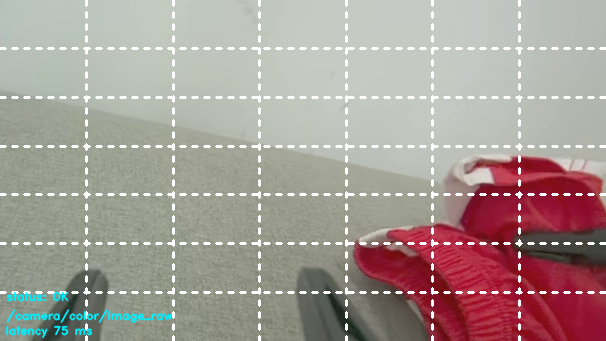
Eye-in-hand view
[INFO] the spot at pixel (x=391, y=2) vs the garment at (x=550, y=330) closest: The garment at (x=550, y=330)
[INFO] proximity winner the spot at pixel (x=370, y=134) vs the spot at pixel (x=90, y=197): The spot at pixel (x=90, y=197)
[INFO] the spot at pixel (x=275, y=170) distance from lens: 37.5 centimetres
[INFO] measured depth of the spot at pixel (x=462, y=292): 21.4 centimetres
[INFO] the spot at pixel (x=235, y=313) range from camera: 21.6 centimetres
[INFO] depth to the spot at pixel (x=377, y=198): 39.1 centimetres
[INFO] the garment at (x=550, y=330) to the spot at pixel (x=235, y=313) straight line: 13.1 centimetres
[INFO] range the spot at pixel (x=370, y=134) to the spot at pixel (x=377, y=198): 30.0 centimetres
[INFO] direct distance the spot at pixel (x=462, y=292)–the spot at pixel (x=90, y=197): 19.1 centimetres
